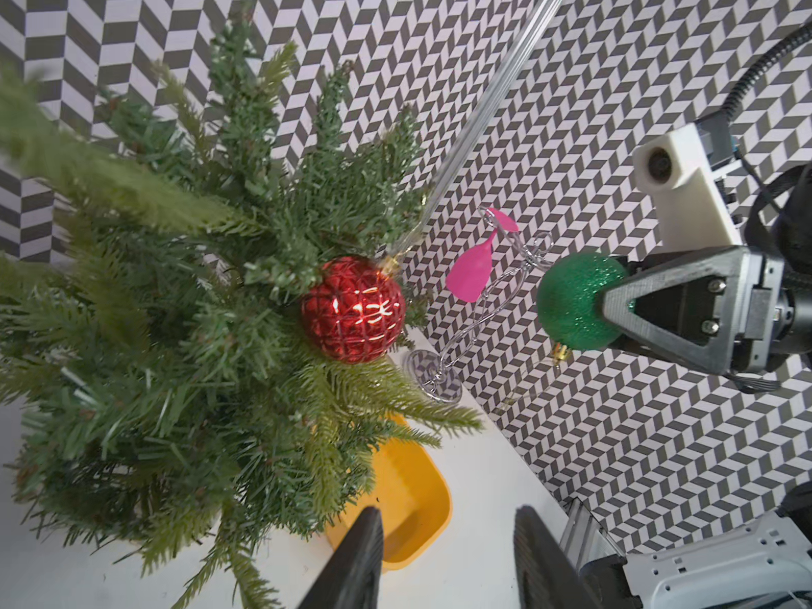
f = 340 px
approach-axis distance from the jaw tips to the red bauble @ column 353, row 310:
9 cm
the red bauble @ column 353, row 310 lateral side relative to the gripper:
left
